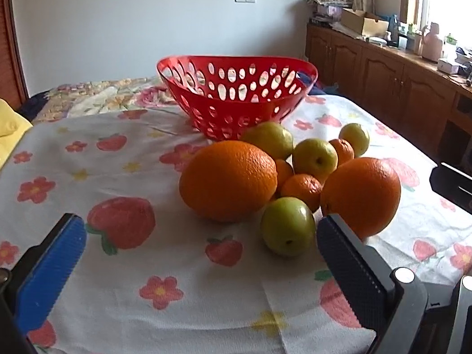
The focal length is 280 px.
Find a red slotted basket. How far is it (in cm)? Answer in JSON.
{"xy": [198, 81], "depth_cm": 49.0}
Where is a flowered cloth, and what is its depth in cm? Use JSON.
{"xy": [176, 312], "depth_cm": 18.3}
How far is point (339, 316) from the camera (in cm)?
16.8
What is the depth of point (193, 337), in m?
0.164
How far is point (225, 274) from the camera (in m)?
0.216
